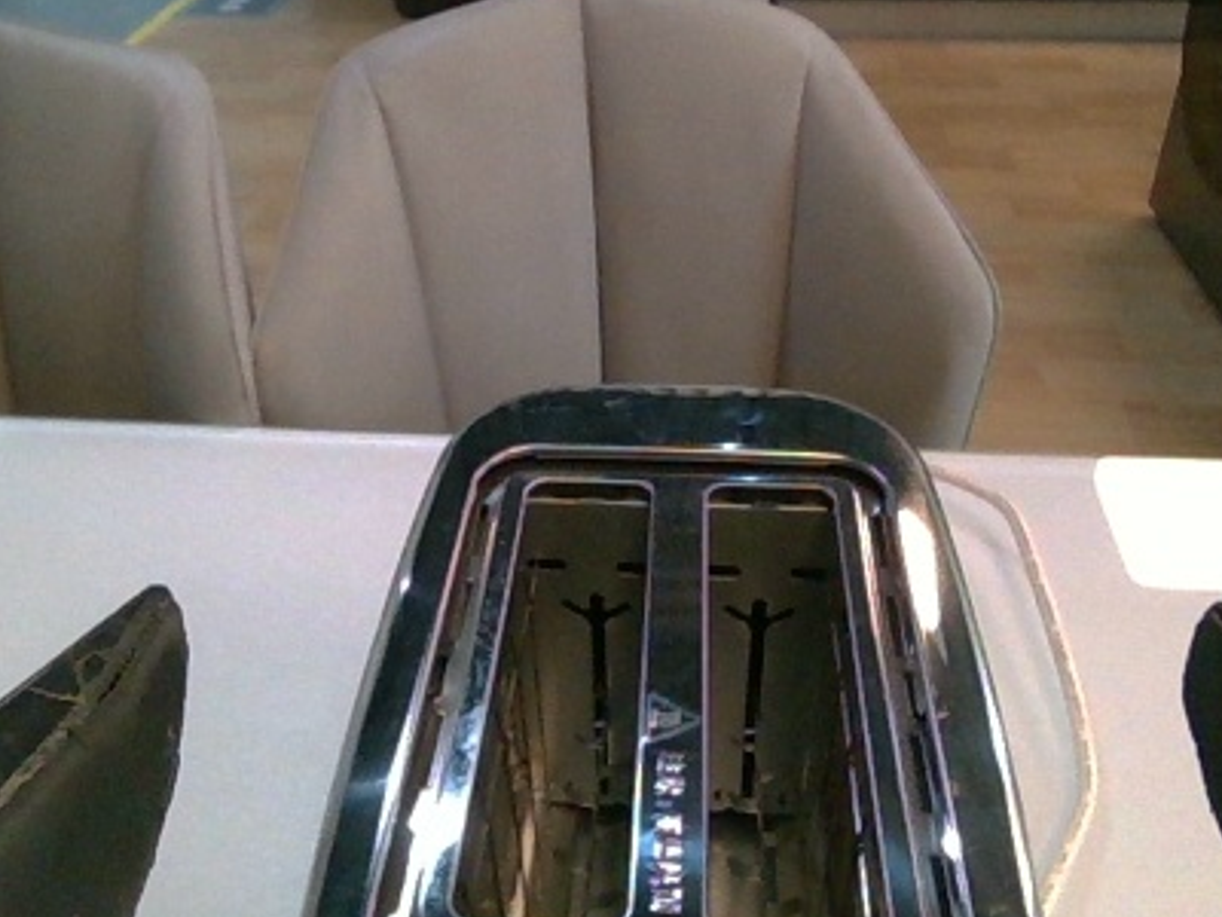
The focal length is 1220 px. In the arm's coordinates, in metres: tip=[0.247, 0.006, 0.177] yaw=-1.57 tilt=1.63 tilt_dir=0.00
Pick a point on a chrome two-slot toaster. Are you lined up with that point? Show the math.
Chrome two-slot toaster: pixel (676, 817)
Spot straight below the gripper: below the picture
Gap right in the picture ≈ 0.008 m
Gap up in the picture ≈ 0.113 m
Picture right, in the arm's axes = (cos(yaw), sin(yaw)) = (cos(-1.57), sin(-1.57)) = (0.001, -1.000)
Picture up, in the arm's axes = (-sin(yaw), cos(yaw)) = (1.000, 0.001)
Move = gap right × picture right + gap up × picture up = 0.008 × (0.001, -1.000) + 0.113 × (1.000, 0.001) = (0.113, -0.008) m
New position = tip + move = (0.247, 0.006) + (0.113, -0.008) = (0.360, -0.002) m
Length of the move = √(0.113² + (-0.008)²) = 0.113 m
Lined up (within 0.02 m)? 0.113 ≥ 0.02, so no
